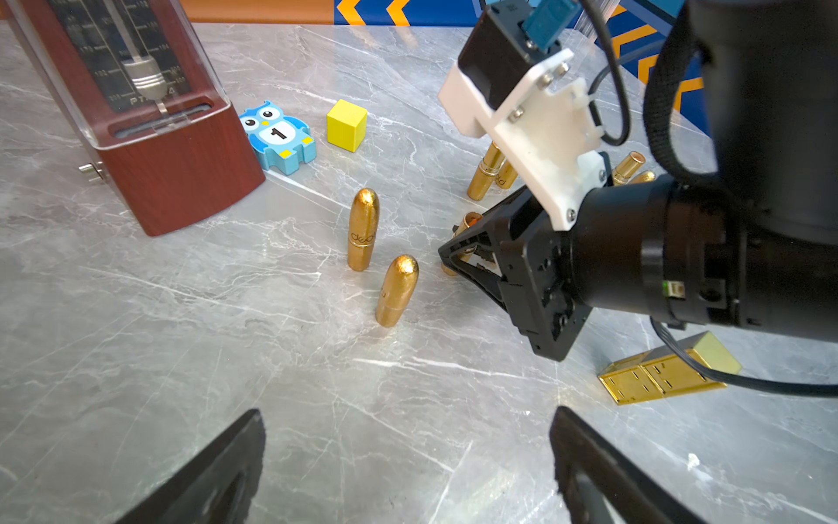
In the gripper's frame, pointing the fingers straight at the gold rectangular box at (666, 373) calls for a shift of 0.162 m right and 0.057 m down.
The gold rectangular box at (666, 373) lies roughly 0.186 m from the fingertips.
